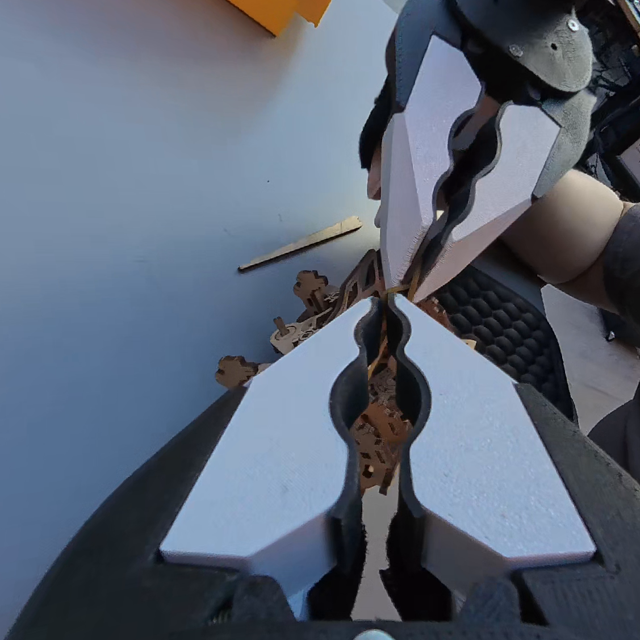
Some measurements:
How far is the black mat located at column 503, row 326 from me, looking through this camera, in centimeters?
31.4 cm from the camera.
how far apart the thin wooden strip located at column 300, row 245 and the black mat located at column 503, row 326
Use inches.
6.2 in or so.
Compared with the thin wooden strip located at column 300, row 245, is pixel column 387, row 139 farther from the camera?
No.
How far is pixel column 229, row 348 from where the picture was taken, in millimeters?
Pixel column 229, row 348 sits about 220 mm away.
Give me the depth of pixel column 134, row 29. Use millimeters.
That's 289 mm.
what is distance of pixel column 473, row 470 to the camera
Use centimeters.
I'd say 7.3 cm.
